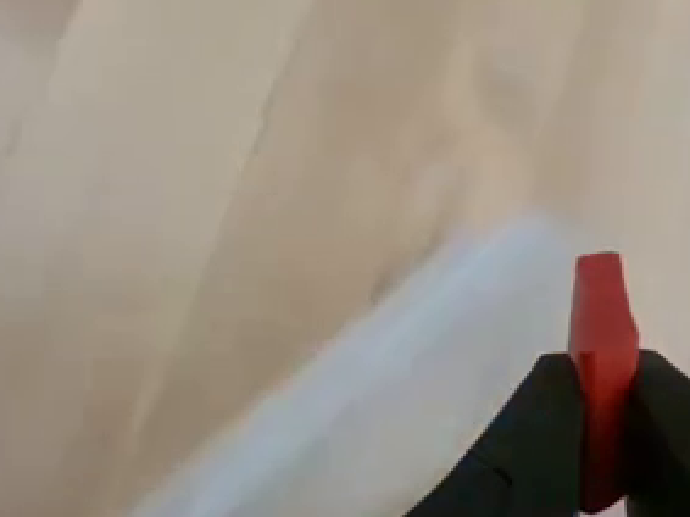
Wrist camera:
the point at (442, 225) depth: 23.1 centimetres
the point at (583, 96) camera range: 27.0 centimetres
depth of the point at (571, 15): 26.5 centimetres
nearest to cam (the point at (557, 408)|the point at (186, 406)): the point at (557, 408)
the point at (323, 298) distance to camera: 20.8 centimetres
